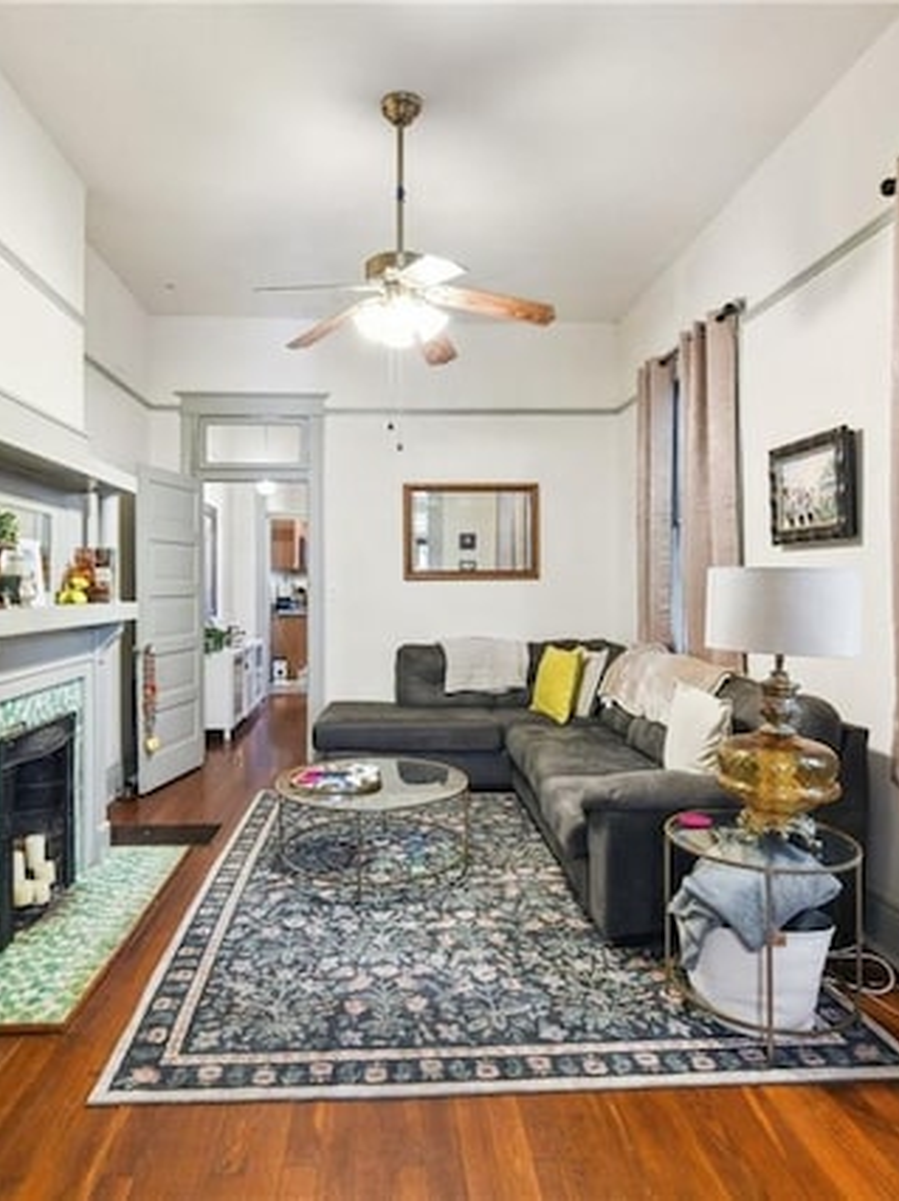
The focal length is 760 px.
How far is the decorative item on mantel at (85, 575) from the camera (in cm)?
326.8
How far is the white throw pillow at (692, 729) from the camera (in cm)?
304.3
